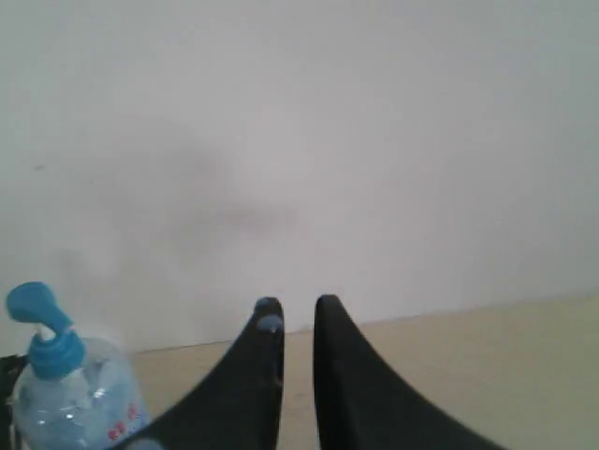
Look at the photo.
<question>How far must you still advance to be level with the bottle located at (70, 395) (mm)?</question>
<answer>~150 mm</answer>
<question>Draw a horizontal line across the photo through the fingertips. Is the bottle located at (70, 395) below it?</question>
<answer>yes</answer>
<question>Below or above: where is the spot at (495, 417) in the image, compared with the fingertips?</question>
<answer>below</answer>
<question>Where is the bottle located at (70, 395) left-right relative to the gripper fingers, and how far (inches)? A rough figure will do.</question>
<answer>left 6 in</answer>
